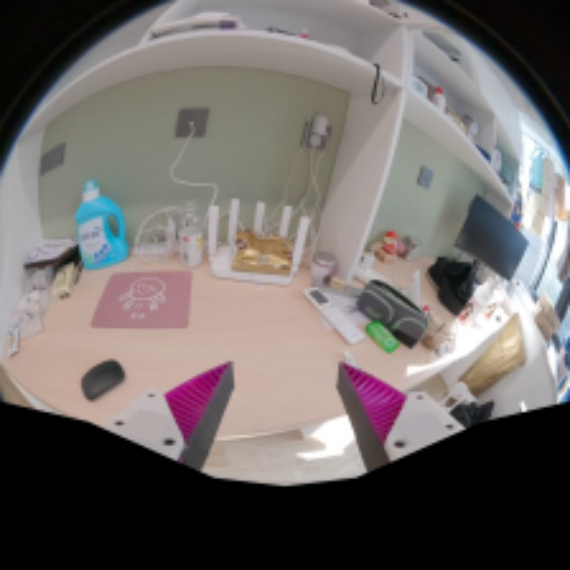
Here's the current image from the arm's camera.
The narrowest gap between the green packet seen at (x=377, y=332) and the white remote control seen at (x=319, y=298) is 3.0 centimeters.
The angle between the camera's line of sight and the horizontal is 36 deg.
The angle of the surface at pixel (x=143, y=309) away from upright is 90 deg.
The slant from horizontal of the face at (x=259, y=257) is 52 deg.
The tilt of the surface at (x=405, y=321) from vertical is 7 deg.
